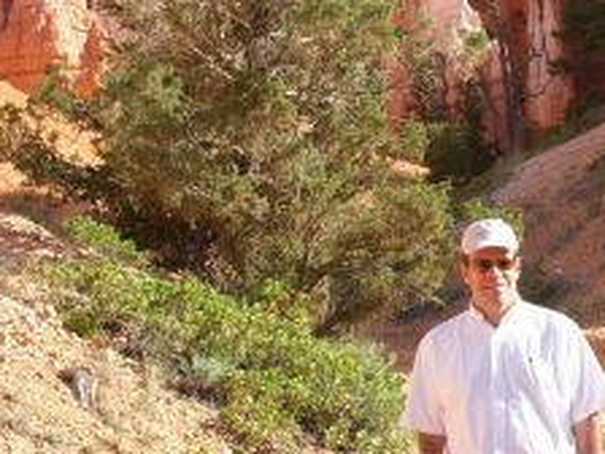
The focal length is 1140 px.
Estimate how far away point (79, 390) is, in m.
8.105
